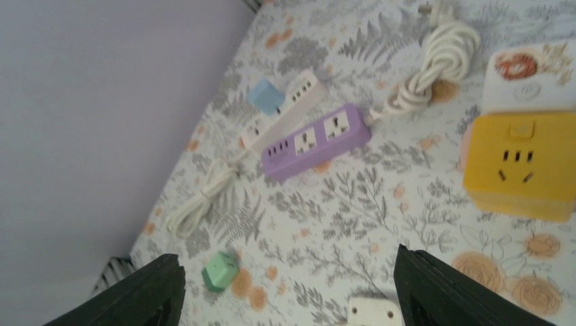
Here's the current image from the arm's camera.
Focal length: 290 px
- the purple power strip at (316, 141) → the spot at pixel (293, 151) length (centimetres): 3.9
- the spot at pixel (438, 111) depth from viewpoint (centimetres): 33.2
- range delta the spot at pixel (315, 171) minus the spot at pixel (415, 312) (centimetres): 32.0
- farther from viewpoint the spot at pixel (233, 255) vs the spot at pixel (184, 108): spot at pixel (184, 108)
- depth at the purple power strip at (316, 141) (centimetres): 39.0
